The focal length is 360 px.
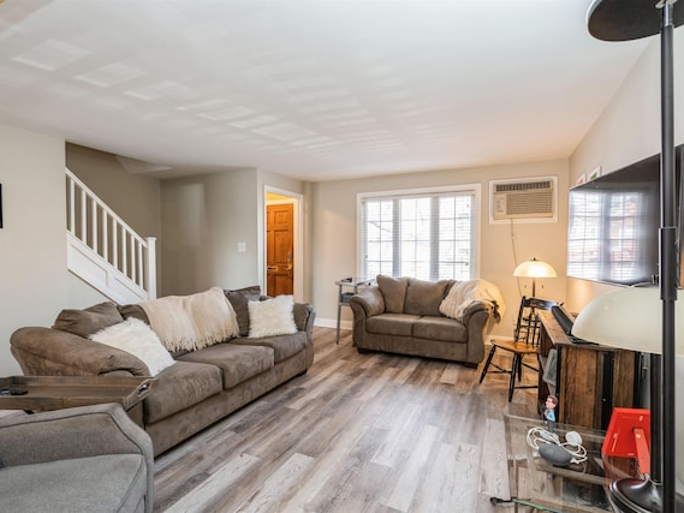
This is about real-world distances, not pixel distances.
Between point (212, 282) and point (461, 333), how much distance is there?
3.34m

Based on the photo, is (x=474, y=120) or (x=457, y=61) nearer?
(x=457, y=61)

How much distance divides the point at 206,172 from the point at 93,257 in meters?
1.89

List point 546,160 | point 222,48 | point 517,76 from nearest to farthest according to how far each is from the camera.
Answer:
point 222,48 < point 517,76 < point 546,160

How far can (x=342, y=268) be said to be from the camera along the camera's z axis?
5.54 metres

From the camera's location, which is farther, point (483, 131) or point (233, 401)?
point (483, 131)

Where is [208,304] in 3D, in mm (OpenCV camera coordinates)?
(-1154, 415, 3061)

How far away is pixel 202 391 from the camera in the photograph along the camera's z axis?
2237mm

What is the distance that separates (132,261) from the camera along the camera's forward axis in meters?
4.02

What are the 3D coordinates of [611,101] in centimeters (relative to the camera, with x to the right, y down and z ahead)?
(186, -107, 253)

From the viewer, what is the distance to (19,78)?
2.10 metres

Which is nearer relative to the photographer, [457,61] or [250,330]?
[457,61]

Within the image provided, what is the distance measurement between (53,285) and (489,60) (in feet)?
12.9

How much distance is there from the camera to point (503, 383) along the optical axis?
11.0 ft

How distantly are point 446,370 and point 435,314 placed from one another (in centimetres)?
82

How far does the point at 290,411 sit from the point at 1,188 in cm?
299

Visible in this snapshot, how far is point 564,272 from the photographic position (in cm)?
427

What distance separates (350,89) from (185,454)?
249 centimetres

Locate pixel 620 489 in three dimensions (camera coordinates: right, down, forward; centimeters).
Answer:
(89, 74, 117)

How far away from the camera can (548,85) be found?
2.33 metres

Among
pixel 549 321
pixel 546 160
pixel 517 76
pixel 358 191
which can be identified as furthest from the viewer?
pixel 358 191

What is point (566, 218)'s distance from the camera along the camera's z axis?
4231 millimetres

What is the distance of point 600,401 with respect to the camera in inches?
81.4
